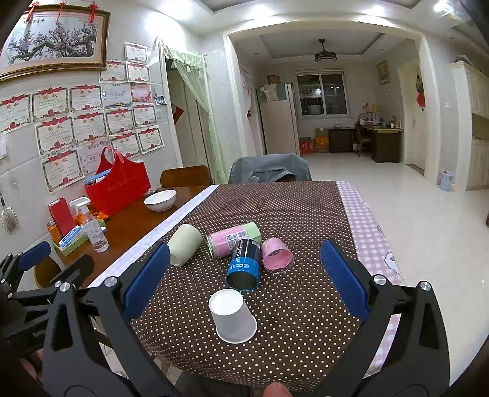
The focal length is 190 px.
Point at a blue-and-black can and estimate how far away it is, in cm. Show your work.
Pixel: (244, 264)
Edge pixels: (228, 265), (260, 265)
Size in pixels = 260 − 228 = 32 px
Physical size ≈ 6.3 cm
Depth = focal length × physical size / size in pixels = 190 × 6.3 / 32 = 37.4 cm
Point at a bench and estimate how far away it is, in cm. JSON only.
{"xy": [137, 220], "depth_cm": 75.0}
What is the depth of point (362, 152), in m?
4.14
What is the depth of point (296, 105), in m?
4.67
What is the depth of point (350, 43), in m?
2.63
